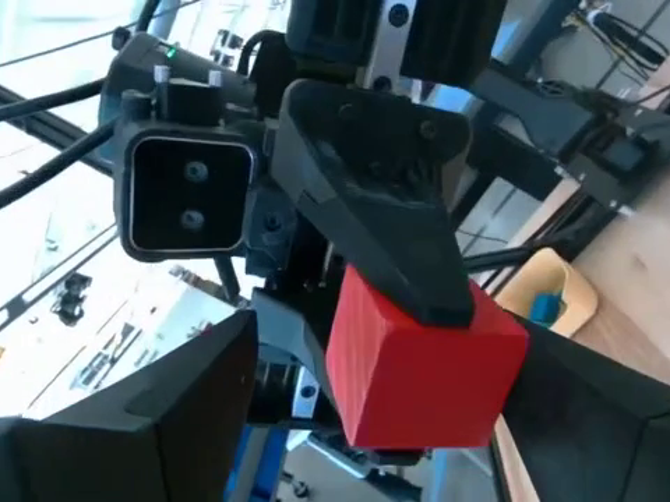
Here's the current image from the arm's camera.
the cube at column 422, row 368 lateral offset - 0.7 cm to the right
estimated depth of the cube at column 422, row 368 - 8.3 cm
